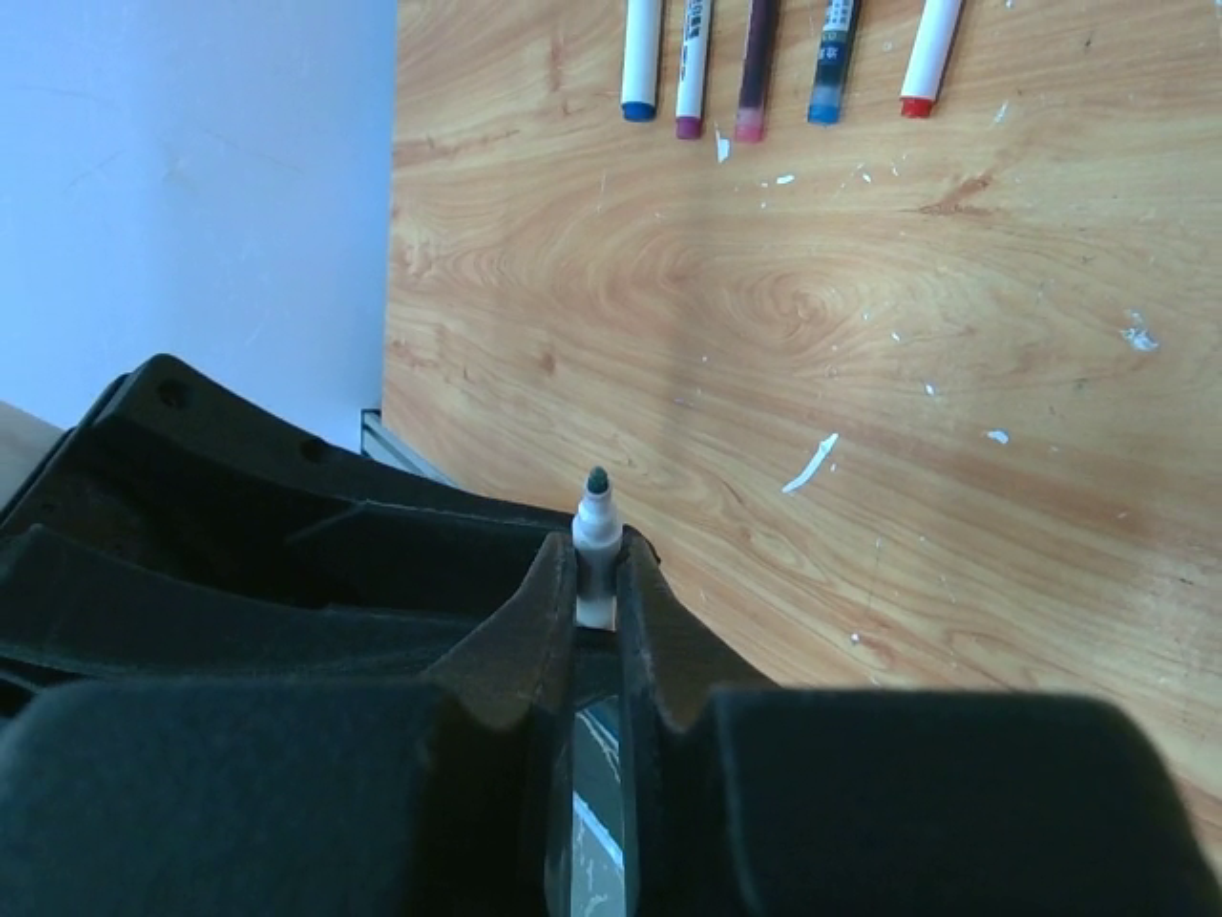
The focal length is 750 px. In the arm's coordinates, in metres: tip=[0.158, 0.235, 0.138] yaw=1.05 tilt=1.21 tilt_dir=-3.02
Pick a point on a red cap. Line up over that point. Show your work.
Red cap: at (913, 106)
Where the gripper would land: (961, 515)
Error right in the picture ≈ -0.011 m
Error up in the picture ≈ 0.123 m
Picture right, in the arm's axes = (cos(yaw), sin(yaw)) = (cos(1.05), sin(1.05)) = (0.498, 0.867)
Picture up, in the arm's axes = (-sin(yaw), cos(yaw)) = (-0.867, 0.498)
Move = error right × picture right + error up × picture up = -0.011 × (0.498, 0.867) + 0.123 × (-0.867, 0.498) = (-0.112, 0.052) m
Goal = tip + move = (0.158, 0.235) + (-0.112, 0.052) = (0.046, 0.287) m
Length of the move = √((-0.112)² + 0.052²) = 0.123 m
Already lined up (within 0.02 m)? 0.123 ≥ 0.02, so no
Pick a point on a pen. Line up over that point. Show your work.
Pen: at (749, 134)
Where the gripper would land: (961, 515)
Error right in the picture ≈ -0.085 m
Error up in the picture ≈ 0.139 m
Picture right, in the arm's axes = (cos(yaw), sin(yaw)) = (cos(1.05), sin(1.05)) = (0.498, 0.867)
Picture up, in the arm's axes = (-sin(yaw), cos(yaw)) = (-0.867, 0.498)
Move = error right × picture right + error up × picture up = -0.085 × (0.498, 0.867) + 0.139 × (-0.867, 0.498) = (-0.163, -0.004) m
Goal = tip + move = (0.158, 0.235) + (-0.163, -0.004) = (-0.005, 0.231) m
Length of the move = √((-0.163)² + (-0.004)²) = 0.163 m
Already lined up (within 0.02 m)? 0.163 ≥ 0.02, so no
